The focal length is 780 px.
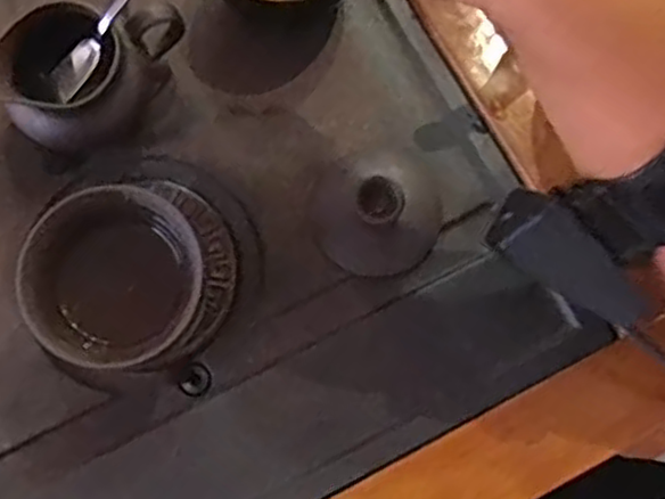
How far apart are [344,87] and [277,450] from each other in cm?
19.7

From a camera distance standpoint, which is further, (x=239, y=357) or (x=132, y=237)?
(x=239, y=357)

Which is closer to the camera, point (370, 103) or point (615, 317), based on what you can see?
point (615, 317)

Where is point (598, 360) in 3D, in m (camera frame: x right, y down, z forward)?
(0.132, 0.055, 0.396)

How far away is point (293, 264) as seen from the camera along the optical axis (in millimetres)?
413

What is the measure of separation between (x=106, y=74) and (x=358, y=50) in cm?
13.8

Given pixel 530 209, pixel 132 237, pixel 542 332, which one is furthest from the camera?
pixel 542 332

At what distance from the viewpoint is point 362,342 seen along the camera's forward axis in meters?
0.399

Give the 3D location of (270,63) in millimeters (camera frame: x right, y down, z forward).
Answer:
(-35, -104, 432)

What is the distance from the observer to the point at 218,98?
1.399 ft

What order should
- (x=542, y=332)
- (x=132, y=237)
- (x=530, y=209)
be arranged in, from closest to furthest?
1. (x=530, y=209)
2. (x=132, y=237)
3. (x=542, y=332)

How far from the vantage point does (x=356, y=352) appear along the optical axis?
0.397 metres

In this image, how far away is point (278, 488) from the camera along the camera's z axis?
0.378 meters

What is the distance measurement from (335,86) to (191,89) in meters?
0.079

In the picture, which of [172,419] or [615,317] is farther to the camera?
[172,419]

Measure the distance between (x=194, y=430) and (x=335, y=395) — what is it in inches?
2.87

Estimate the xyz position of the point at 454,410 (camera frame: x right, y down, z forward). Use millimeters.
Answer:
(61, 80, 392)

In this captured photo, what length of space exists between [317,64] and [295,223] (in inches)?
3.55

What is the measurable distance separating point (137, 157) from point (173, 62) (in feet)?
0.188

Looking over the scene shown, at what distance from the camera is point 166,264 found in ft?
1.217

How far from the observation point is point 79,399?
39.3 cm

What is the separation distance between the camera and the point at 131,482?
38.3cm

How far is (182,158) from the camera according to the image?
0.422 meters
